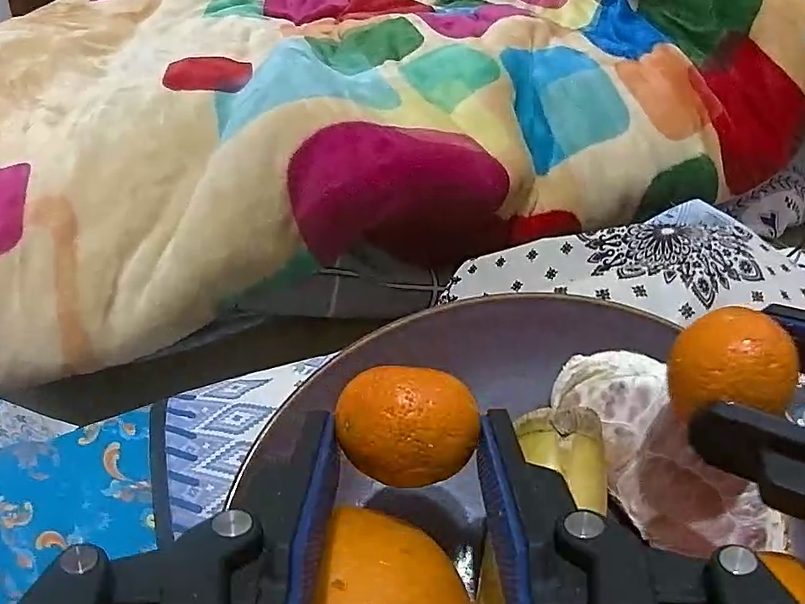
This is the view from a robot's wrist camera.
Operator: Judging by depth from the camera, is the small mandarin closer or farther than the plate seen at (495, 316)?
Robot: closer
Operator: Which direction in the image, down or up, should the plate seen at (495, 316) be moved toward the small mandarin?
Robot: down
Operator: Is the small mandarin skinnier than 3 inches?
Robot: yes
